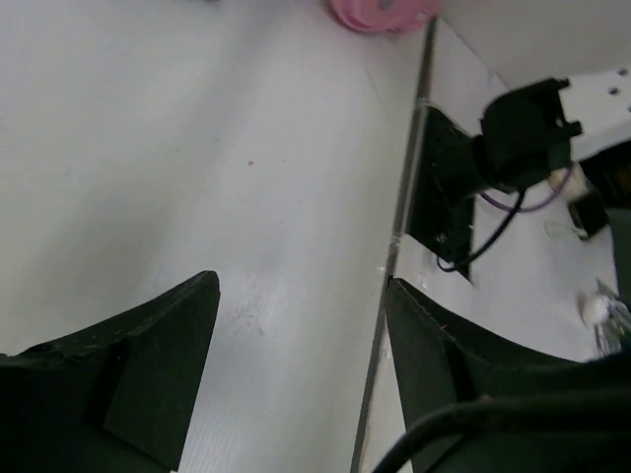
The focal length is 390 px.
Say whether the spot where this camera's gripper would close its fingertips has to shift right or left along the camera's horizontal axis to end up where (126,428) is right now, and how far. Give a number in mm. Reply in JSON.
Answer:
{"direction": "left", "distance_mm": 33}

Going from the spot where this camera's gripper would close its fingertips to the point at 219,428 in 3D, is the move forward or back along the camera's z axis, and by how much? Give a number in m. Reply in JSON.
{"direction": "forward", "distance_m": 0.100}

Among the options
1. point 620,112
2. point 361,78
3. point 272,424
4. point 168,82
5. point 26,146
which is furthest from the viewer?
point 361,78

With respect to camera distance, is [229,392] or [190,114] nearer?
[229,392]

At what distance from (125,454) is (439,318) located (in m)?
0.078

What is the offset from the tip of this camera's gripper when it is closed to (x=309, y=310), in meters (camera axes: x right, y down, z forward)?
(0.001, 0.041, 0.166)

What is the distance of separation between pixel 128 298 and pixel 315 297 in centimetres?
14.3

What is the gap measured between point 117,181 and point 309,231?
15.4 cm

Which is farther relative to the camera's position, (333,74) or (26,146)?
(333,74)

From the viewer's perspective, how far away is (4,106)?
0.225 metres

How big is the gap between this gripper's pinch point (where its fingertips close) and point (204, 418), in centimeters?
15.2

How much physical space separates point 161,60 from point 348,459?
342 mm

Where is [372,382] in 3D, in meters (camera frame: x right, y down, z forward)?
(0.049, 0.124, 0.334)

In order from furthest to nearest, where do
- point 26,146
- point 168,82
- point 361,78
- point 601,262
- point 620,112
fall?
point 601,262 → point 361,78 → point 620,112 → point 168,82 → point 26,146

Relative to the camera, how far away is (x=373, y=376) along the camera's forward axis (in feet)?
1.105

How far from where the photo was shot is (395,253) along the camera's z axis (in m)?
0.393

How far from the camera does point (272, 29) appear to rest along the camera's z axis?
376mm

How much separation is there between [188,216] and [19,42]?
5.75 inches

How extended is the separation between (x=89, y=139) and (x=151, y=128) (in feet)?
0.139

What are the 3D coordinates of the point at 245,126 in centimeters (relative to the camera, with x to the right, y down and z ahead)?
(-5.9, -9.5, 32.5)

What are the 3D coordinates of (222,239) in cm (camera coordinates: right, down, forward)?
(-6.9, 0.0, 28.6)

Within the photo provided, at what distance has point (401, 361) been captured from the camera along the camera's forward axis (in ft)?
0.389

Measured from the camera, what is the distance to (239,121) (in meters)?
0.323

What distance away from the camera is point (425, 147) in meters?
0.466

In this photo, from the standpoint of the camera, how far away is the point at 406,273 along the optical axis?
0.391 metres

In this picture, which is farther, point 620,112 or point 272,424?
point 620,112

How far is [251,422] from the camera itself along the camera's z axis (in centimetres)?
26.3
